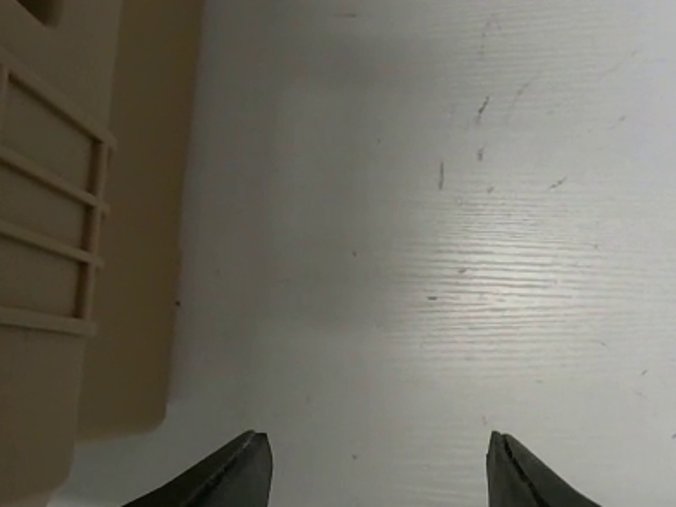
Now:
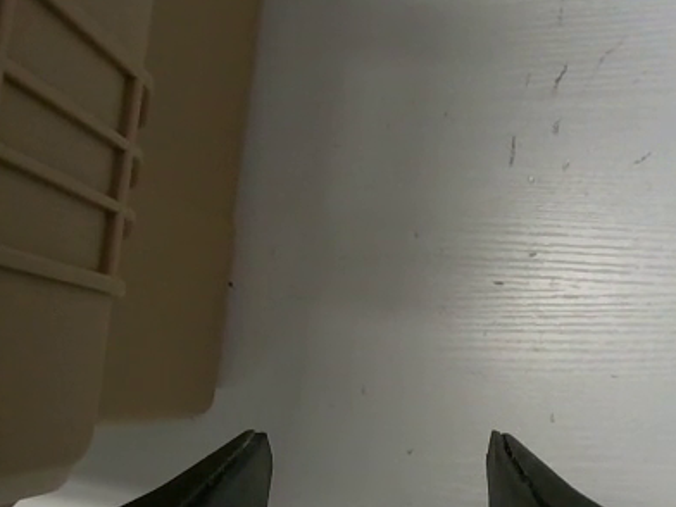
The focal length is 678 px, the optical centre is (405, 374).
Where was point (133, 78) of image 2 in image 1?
[100, 142]
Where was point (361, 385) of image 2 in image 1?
[307, 396]
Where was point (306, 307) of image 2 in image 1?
[252, 324]
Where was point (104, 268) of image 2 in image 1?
[79, 313]
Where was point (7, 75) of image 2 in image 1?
[0, 159]
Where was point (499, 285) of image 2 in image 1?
[432, 300]
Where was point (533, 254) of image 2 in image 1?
[463, 271]
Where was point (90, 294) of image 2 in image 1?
[67, 337]
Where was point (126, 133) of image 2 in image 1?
[95, 191]
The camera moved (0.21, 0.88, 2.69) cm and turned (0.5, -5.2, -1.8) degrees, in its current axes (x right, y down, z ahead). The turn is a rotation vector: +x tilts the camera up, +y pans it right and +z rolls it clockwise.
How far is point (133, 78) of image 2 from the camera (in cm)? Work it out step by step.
Match in image 1: (100, 142)
Lens distortion: small
With the camera's turn undone = (100, 142) rotated by (-0.5, 5.2, 1.8) degrees = (179, 148)
Shift in y = 148 − 78 = 70 px
Pixels from centre = 148 − 374 = -226 px
Depth = (focal length × move down − pixels from centre × move ahead) ÷ shift = (678 × 0.88 − (-226) × 2.69) ÷ 70 = (596.64 − (-607.94)) ÷ 70 = 1204.58 ÷ 70 = 17.2 cm
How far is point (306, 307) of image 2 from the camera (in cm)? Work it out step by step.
Match in image 1: (252, 324)
Lens distortion: small
With the camera's turn undone = (252, 324) rotated by (-0.5, 5.2, 1.8) degrees = (317, 327)
Shift in y = 327 − 307 = 20 px
Pixels from centre = 327 − 374 = -47 px
Depth = (focal length × move down − pixels from centre × move ahead) ÷ shift = (678 × 0.88 − (-47) × 2.69) ÷ 20 = (596.64 − (-126.43)) ÷ 20 = 723.07 ÷ 20 = 36.2 cm
